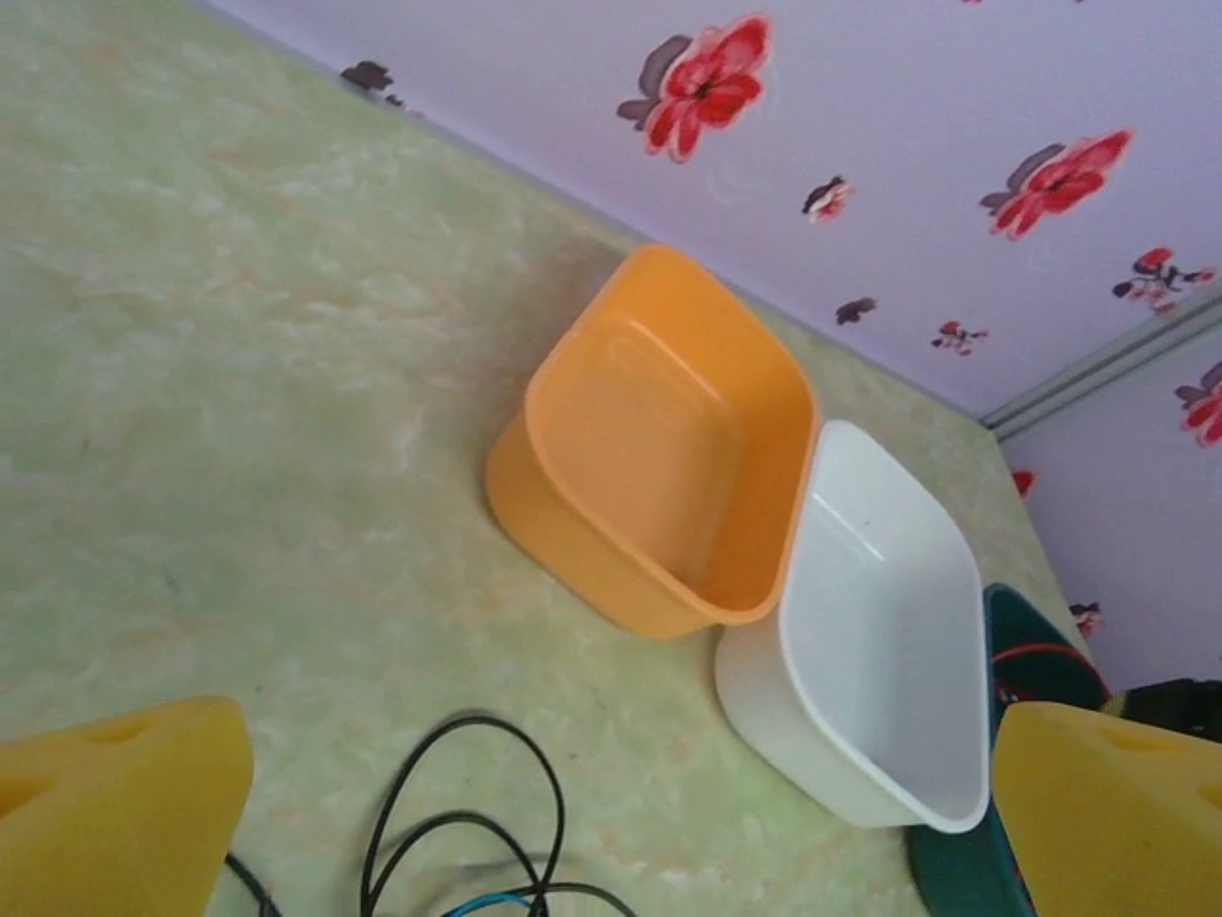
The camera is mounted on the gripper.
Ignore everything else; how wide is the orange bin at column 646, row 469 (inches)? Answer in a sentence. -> The width of the orange bin at column 646, row 469 is 6.5 inches.
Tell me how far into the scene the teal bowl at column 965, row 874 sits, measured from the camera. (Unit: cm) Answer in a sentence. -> Looking through the camera, the teal bowl at column 965, row 874 is about 39.9 centimeters away.
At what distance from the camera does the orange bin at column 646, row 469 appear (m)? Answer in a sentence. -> The range from the camera to the orange bin at column 646, row 469 is 0.460 meters.
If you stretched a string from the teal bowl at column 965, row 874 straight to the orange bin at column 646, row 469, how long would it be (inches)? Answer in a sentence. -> In the real scene, the teal bowl at column 965, row 874 and the orange bin at column 646, row 469 are separated by 11.1 inches, point to point.
